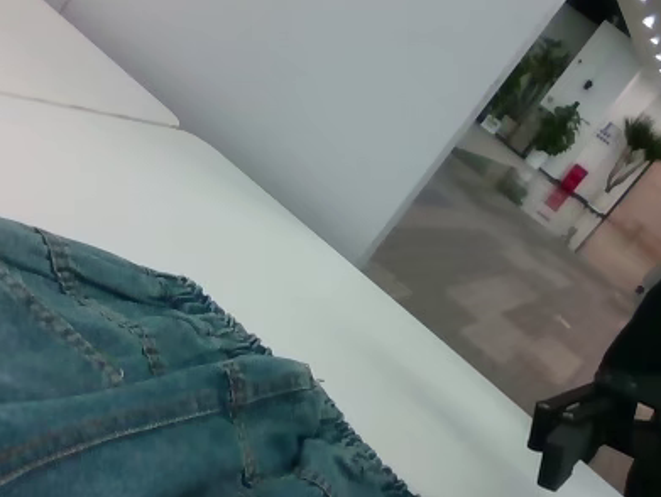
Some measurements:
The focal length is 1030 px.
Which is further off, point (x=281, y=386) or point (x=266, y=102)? Point (x=266, y=102).
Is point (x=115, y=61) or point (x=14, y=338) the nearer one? Point (x=14, y=338).
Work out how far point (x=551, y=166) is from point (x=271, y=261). Roughly 4.874 m.
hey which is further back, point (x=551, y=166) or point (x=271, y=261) Point (x=551, y=166).
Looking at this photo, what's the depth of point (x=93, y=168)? Roughly 0.681 m.
